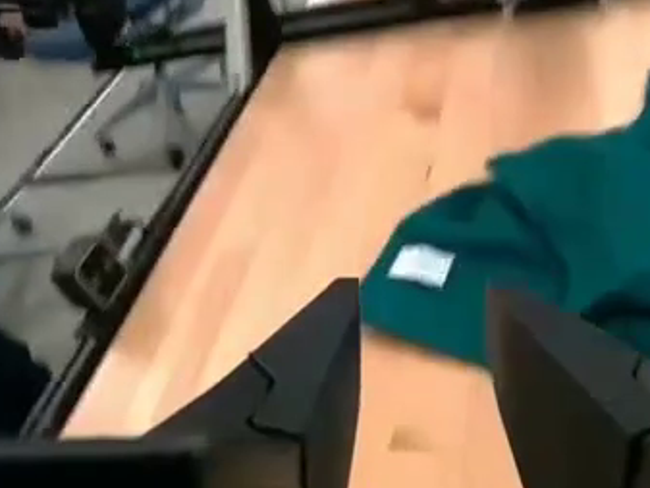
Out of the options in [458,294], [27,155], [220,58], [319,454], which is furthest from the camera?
[27,155]

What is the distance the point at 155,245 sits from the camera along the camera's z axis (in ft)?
1.835

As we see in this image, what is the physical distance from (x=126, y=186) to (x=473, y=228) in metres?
1.954

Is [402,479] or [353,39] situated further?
[353,39]

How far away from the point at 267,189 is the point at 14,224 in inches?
76.27

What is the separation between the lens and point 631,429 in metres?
0.060

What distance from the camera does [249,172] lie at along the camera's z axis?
1.987ft

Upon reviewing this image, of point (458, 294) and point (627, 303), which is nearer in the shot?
point (627, 303)

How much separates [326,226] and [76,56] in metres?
1.721

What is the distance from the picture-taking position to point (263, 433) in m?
0.059

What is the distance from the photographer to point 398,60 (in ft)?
2.231

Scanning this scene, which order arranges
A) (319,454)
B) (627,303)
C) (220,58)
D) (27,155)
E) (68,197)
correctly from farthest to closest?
(27,155) > (68,197) > (220,58) > (627,303) > (319,454)

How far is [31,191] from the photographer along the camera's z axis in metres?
2.410

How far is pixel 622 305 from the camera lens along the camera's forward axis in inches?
13.18

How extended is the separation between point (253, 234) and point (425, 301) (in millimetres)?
177

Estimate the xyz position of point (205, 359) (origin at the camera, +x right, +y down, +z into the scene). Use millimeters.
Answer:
(-83, 80, 450)

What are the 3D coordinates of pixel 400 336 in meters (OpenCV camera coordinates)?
(0.050, 0.060, 0.412)

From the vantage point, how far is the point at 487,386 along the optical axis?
0.366m

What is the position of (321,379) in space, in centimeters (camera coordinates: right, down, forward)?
(0.0, 1.5, 7.0)

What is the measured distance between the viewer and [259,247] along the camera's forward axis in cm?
52.2

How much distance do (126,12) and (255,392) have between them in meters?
0.911

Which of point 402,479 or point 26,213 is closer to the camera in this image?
point 402,479

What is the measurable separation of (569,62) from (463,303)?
1.006ft
